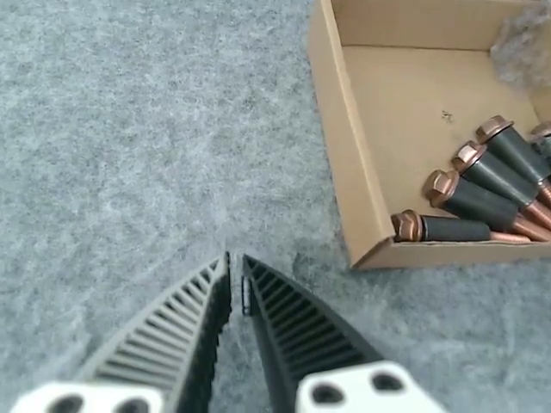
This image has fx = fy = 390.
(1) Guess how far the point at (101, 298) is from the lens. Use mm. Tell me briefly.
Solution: The depth of the point at (101, 298) is 161 millimeters.
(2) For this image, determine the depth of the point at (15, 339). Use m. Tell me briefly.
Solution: The point at (15, 339) sits 0.151 meters from the camera.
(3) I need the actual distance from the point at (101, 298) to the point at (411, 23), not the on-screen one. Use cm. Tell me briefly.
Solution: distance from the point at (101, 298) to the point at (411, 23) is roughly 22.7 centimeters
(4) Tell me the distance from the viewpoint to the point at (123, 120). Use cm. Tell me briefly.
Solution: From where the picture was taken, the point at (123, 120) is about 20.3 centimeters away.
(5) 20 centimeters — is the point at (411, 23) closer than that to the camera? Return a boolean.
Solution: False
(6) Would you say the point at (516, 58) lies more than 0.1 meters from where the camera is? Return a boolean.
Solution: True
